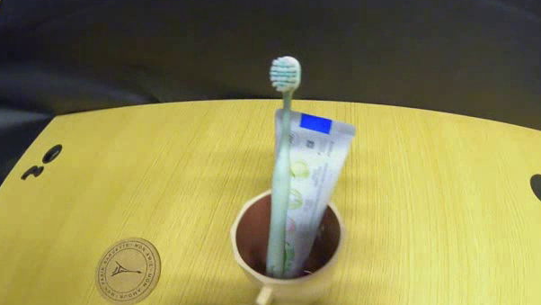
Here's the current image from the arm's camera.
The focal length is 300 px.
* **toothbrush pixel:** (x=280, y=161)
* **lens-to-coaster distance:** 27.1cm
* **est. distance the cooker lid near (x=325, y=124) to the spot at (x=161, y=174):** cooker lid not visible
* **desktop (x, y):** (x=449, y=243)
